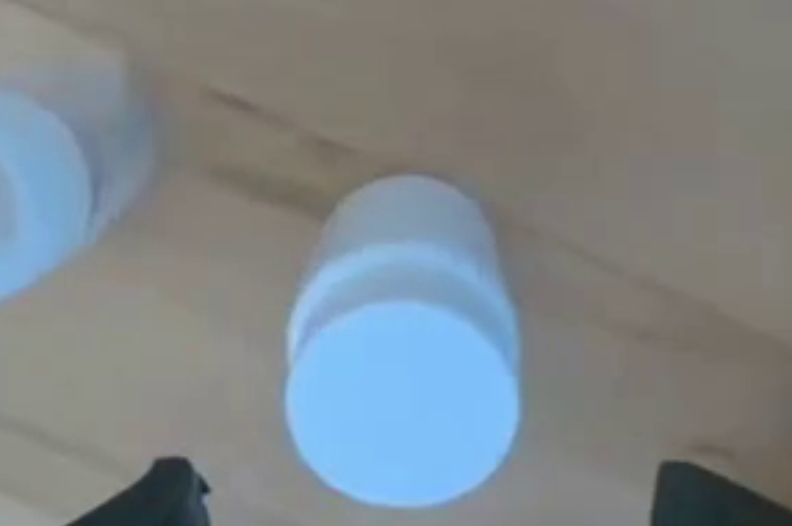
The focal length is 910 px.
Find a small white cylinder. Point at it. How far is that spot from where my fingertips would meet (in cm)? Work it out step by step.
Where the fingertips would meet: pixel (448, 498), depth ≈ 10.9 cm
Small white cylinder: pixel (402, 394), depth ≈ 12.7 cm
Forward = object depth - fingertip depth = 12.7 - 10.9 = 1.8 cm
Right of the fingertips ≈ -0.5 cm
Down from the fingertips ≈ -1.1 cm
Straight-line distance = √(forward² + right² + down²) = √(1.8² + (-0.5)² + (-1.1)²) = 2.2 cm
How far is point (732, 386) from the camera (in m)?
0.201
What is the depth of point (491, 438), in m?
0.129
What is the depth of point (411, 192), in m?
0.177
